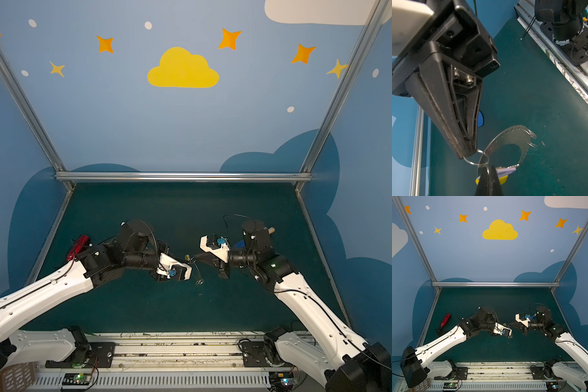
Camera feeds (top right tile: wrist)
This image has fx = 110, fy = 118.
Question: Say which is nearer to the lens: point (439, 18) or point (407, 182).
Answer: Point (439, 18)

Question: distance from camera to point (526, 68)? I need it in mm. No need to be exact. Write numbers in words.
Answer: Three hundred ninety-two millimetres

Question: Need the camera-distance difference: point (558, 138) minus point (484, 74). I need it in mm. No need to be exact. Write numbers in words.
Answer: One hundred forty-two millimetres

